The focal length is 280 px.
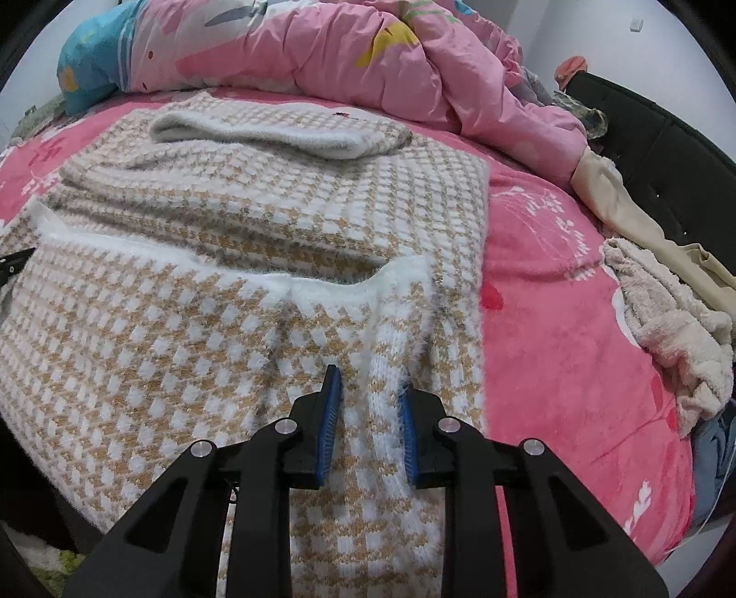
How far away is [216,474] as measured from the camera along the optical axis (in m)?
0.059

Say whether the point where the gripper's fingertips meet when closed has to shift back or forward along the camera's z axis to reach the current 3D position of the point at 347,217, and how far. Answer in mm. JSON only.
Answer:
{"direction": "forward", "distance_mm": 22}

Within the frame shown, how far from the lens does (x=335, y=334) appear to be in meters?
0.128

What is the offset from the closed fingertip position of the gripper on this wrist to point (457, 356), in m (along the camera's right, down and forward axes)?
(0.045, -0.011, 0.004)

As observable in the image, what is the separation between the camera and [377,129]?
0.766 ft

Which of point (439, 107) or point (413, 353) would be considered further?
point (439, 107)

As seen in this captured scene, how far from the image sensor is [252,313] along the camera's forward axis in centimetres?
12.4

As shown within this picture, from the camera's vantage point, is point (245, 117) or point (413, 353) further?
point (245, 117)

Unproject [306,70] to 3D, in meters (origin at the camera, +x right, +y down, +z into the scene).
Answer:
(-0.097, -0.392, 0.346)

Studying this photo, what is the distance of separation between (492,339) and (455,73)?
414 mm

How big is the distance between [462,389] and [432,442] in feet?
0.196

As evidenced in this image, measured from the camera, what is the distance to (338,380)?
112 mm

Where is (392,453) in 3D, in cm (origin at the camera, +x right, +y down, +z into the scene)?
(1.1, 5.7, 9.9)

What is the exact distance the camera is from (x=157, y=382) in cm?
9.8

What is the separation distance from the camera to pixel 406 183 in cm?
19.3

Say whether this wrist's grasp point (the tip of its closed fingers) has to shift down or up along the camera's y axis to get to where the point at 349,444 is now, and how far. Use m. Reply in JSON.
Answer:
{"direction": "down", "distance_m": 0.020}

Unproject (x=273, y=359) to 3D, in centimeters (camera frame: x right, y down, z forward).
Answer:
(-4.0, 2.5, 12.0)

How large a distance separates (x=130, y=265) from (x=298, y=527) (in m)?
0.151

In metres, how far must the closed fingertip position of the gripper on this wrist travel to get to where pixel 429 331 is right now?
0.038

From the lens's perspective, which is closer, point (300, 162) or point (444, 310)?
point (444, 310)

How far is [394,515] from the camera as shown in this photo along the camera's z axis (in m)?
0.085

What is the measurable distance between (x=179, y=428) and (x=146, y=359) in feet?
0.116

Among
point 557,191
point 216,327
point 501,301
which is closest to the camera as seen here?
point 216,327

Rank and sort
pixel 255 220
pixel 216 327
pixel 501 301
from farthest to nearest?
pixel 501 301, pixel 255 220, pixel 216 327

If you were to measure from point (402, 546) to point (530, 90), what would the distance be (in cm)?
82.0

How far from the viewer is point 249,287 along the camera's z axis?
130 millimetres

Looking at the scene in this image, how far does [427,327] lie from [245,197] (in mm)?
120
